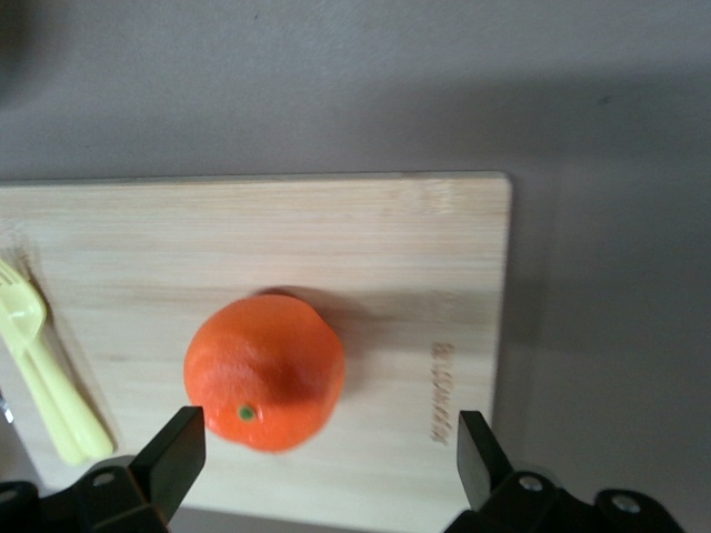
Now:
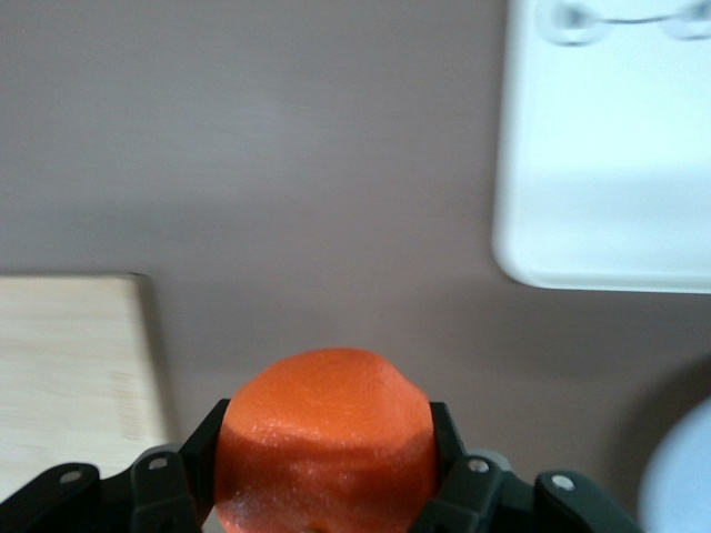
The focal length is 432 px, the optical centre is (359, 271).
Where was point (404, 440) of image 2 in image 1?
moved
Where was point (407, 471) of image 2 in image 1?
moved
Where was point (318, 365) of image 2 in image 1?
moved
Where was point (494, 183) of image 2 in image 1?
out of view
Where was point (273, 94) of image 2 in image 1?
out of view
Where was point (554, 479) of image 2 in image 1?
on the gripper
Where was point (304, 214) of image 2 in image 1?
out of view
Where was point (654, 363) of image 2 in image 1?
out of view
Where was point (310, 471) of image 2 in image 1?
moved
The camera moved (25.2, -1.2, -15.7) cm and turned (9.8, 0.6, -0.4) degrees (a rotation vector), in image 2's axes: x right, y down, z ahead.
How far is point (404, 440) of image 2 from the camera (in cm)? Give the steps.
In image 1: it moved, so can't triangulate
Estimated depth ≈ 12.4 cm
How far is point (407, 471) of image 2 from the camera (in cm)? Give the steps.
In image 1: it moved, so can't triangulate
Estimated depth ≈ 12.0 cm
